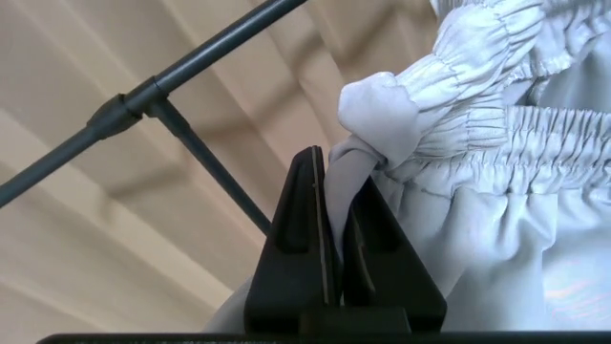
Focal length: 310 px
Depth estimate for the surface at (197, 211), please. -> approx. 67.1 cm
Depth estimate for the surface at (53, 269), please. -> approx. 62.9 cm
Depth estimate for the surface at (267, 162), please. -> approx. 67.9 cm
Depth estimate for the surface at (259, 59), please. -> approx. 55.7 cm
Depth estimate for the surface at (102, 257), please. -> approx. 66.5 cm
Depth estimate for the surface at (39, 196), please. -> approx. 56.9 cm
